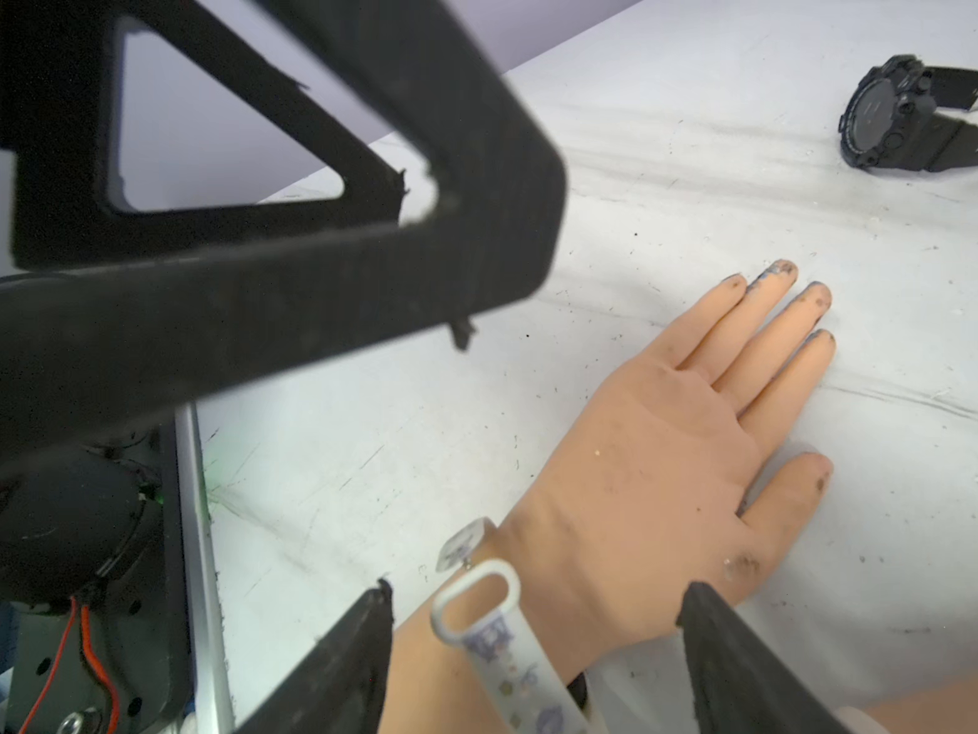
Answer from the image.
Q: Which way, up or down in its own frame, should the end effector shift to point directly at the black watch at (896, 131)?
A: Move the gripper up.
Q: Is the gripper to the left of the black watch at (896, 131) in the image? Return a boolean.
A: True
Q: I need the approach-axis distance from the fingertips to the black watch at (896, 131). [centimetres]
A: Estimated 21 cm.
